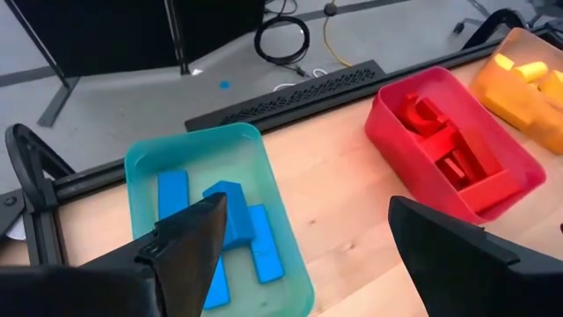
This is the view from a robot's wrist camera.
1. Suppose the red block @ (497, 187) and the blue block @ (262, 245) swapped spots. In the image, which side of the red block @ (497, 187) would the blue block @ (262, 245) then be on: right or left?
right
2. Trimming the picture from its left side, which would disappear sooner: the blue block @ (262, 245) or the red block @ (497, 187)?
the blue block
